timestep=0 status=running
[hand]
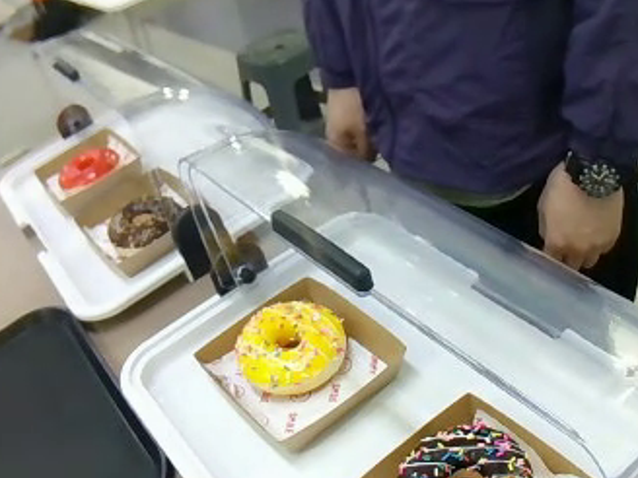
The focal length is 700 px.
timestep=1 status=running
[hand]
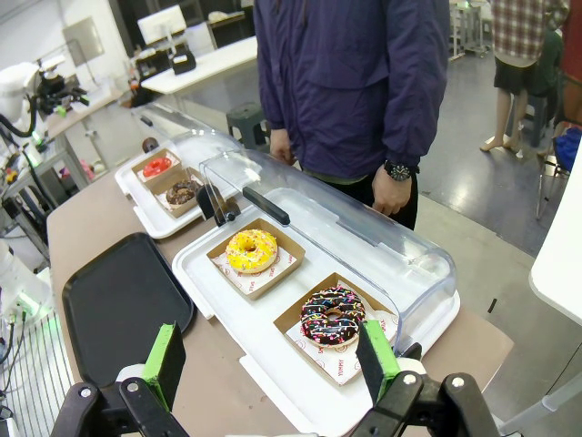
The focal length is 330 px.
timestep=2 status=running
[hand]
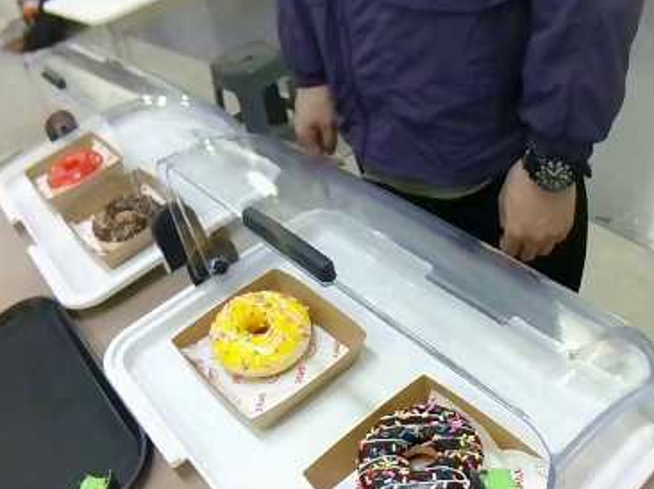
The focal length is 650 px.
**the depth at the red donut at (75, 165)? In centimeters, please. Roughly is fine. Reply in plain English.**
In this image, the depth of the red donut at (75, 165) is roughly 93 centimeters.

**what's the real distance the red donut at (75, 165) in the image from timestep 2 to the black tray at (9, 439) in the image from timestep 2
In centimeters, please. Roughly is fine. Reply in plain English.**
The direct distance between the red donut at (75, 165) in the image from timestep 2 and the black tray at (9, 439) in the image from timestep 2 works out to 47 centimeters.

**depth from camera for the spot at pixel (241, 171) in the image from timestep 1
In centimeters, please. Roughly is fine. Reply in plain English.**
Along the camera's viewing axis, the spot at pixel (241, 171) in the image from timestep 1 is 58 centimeters out.

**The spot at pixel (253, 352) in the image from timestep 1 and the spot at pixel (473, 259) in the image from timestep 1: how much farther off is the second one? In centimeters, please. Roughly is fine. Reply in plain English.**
Relative to the spot at pixel (253, 352) in the image from timestep 1, the spot at pixel (473, 259) in the image from timestep 1 is further back by 100 centimeters.

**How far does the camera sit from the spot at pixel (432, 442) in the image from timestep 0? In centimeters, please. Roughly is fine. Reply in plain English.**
The photo places the spot at pixel (432, 442) in the image from timestep 0 at a depth of 47 centimeters.

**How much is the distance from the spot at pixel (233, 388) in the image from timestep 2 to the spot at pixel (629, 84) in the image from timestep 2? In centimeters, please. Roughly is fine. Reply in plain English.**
The vector from the spot at pixel (233, 388) in the image from timestep 2 to the spot at pixel (629, 84) in the image from timestep 2 has a length of 254 centimeters.

